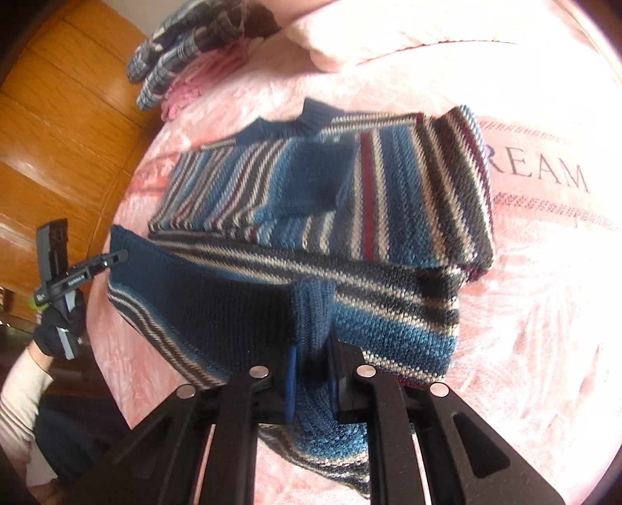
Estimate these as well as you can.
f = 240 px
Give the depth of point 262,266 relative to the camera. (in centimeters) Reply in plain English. From the viewpoint of this photo, point 262,266 is 23.8 cm away.
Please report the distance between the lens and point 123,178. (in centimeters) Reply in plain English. Point 123,178 appears at a camera distance of 131.5 cm.
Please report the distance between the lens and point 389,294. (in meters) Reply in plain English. Point 389,294 is at a depth of 0.171 m.
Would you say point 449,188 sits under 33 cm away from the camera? Yes
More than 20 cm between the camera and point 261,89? Yes
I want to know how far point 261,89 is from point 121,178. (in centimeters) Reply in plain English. The estimated distance from point 121,178 to point 261,89 is 162.9 cm.
